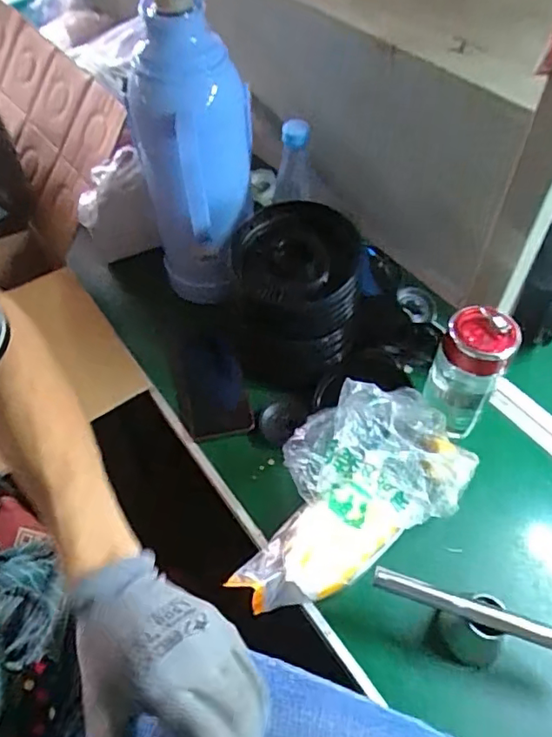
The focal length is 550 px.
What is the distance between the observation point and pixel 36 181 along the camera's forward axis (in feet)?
2.603

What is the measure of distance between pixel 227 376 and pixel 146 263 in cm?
21.6

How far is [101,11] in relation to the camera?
1033mm

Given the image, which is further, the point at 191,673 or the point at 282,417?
the point at 282,417

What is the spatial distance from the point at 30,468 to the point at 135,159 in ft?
1.371

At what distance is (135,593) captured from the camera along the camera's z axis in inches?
14.77

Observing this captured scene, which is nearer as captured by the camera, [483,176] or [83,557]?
[83,557]

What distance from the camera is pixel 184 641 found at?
0.335 m

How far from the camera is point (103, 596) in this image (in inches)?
14.82

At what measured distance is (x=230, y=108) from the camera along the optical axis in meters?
0.586

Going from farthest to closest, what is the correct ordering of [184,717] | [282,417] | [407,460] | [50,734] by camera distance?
[282,417]
[407,460]
[50,734]
[184,717]

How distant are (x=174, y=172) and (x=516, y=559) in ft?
1.805

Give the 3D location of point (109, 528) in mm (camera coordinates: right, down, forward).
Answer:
(-120, 115, 399)

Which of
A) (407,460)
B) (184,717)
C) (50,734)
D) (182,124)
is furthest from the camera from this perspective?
(182,124)

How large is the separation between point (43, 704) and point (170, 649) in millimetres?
129

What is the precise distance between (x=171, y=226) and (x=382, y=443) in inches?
15.03

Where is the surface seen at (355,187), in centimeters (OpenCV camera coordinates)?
(12.0, -27.3, 82.8)

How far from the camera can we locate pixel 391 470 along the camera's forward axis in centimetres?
52.6

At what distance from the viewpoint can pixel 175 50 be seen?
56.0cm

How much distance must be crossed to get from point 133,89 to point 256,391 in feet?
1.230

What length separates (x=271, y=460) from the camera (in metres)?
0.626

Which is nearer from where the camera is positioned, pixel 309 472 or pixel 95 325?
pixel 309 472

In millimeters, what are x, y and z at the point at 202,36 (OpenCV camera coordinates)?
(-69, -316, 522)
